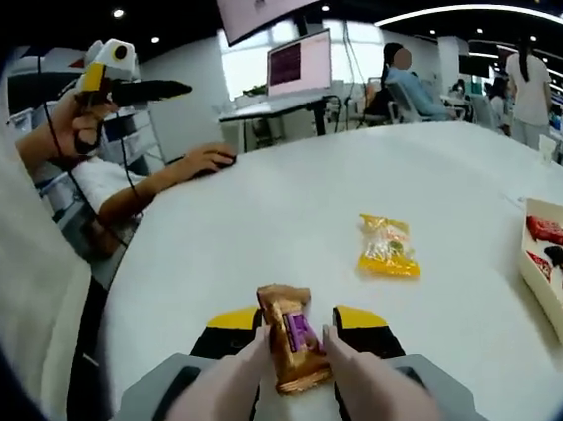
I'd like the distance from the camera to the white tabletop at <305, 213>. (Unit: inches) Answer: about 9.8 inches
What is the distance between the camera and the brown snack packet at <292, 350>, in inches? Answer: about 4.1 inches
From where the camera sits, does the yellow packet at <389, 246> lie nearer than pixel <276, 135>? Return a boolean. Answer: true
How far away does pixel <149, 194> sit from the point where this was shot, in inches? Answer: about 16.7 inches
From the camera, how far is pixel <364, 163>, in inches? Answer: about 13.6 inches
